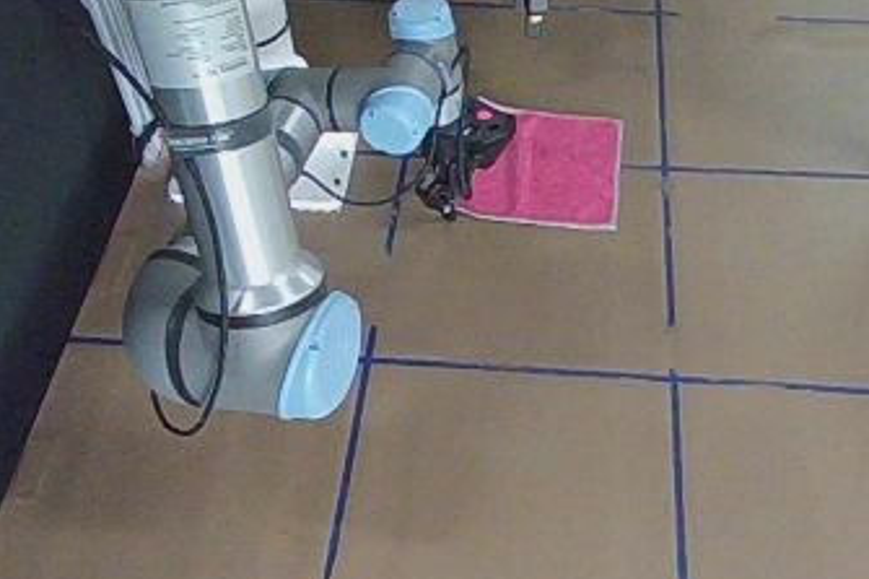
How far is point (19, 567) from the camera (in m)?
1.09
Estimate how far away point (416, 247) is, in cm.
136.7
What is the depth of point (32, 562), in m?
1.09
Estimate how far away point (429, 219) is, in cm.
139.9
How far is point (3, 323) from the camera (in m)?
1.28
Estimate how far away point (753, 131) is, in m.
1.52
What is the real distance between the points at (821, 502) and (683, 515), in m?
0.17
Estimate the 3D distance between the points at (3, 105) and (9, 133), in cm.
4.0
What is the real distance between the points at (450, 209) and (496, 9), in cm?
55.4
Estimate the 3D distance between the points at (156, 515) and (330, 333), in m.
0.44
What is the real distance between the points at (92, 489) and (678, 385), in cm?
73.4
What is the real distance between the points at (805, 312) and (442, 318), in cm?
49.4
